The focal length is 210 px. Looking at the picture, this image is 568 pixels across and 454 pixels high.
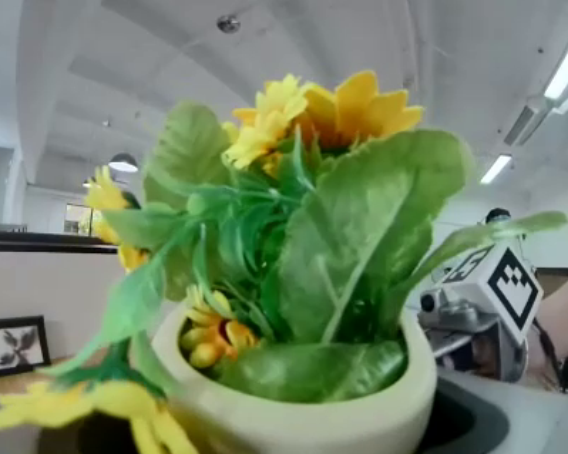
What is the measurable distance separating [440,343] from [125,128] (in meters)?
5.479

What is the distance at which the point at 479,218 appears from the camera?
367.8cm

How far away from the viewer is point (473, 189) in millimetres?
3832

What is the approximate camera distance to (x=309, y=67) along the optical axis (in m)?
2.627

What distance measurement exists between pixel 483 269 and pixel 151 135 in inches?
216.77

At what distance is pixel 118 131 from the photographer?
149.62 inches

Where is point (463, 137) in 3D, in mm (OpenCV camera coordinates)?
(3056, -1670, 3010)

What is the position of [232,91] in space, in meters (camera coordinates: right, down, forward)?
(-0.850, -2.315, 3.378)

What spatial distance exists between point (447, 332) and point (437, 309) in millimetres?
34

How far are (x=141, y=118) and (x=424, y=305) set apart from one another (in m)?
5.067

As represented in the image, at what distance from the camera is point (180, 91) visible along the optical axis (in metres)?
3.215

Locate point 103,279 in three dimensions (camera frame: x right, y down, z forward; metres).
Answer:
(-0.418, 0.106, 0.396)

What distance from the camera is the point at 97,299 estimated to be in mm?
378

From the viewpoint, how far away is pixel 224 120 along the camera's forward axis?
161.45 inches

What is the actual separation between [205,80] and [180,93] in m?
0.548

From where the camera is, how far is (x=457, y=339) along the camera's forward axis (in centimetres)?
11.1

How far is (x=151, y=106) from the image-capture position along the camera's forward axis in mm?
3413

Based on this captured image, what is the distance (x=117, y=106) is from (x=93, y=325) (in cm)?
456.6
